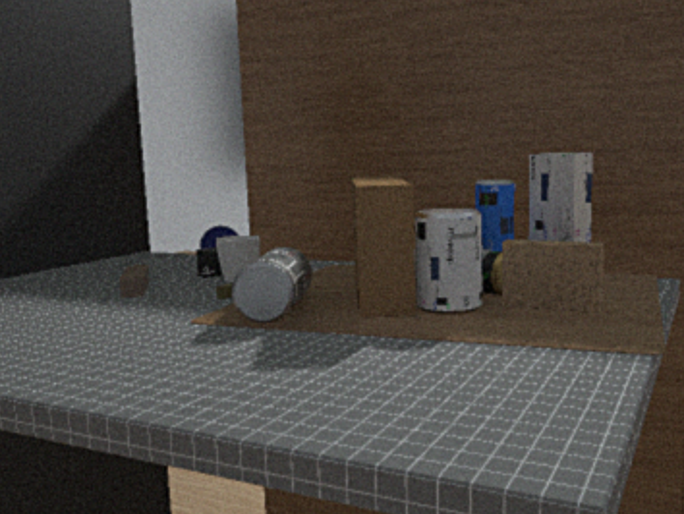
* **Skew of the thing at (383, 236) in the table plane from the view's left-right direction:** 90 degrees
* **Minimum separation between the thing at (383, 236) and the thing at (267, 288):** 54 mm
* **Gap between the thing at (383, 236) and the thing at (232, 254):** 136 mm
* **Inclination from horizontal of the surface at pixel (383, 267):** 90 degrees
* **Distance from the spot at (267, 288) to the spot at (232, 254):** 265 mm
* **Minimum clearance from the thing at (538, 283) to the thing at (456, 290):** 24 mm
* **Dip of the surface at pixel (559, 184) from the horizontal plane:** 90 degrees
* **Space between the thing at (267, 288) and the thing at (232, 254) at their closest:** 136 mm
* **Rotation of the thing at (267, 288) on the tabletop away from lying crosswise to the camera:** 82 degrees
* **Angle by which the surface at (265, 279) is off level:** 89 degrees
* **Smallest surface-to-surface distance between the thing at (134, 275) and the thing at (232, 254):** 99 mm
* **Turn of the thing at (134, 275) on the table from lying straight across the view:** 79 degrees
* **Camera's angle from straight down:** 81 degrees
